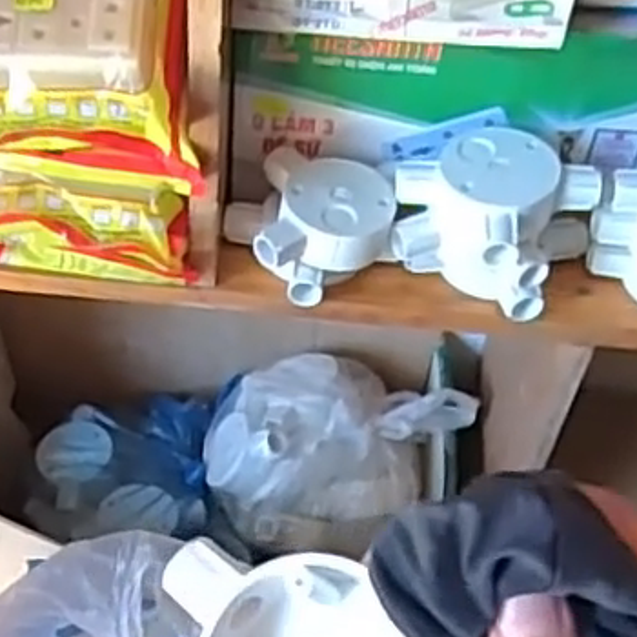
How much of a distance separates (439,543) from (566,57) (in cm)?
43.4

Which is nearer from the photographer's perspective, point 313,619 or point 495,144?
point 313,619

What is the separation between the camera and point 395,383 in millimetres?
969

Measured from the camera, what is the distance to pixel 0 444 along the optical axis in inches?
35.37

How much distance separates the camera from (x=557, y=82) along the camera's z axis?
0.640 metres

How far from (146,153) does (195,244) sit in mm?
86

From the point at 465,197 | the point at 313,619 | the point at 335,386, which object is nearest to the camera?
the point at 313,619

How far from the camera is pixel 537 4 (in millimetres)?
570

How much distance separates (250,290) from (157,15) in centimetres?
18.4

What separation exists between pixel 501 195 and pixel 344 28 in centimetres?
12.5

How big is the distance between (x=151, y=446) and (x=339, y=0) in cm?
48.7

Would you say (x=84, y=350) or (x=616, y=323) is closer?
(x=616, y=323)

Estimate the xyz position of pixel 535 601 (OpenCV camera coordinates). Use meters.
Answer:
(0.051, 0.067, 0.261)

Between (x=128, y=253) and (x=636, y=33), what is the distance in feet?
0.987

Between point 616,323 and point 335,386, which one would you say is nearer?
point 616,323

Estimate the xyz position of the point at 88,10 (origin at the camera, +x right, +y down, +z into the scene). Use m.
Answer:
(-0.117, -0.156, 0.547)

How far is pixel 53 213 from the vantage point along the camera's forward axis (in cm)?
60.0

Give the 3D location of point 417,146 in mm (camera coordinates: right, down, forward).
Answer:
(58, -103, 666)

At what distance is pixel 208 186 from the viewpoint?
591 mm

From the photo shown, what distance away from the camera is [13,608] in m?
0.605

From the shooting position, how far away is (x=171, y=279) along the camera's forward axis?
2.091 feet

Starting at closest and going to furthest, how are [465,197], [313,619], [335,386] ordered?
[313,619] < [465,197] < [335,386]

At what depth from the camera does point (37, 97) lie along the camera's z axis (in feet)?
1.779
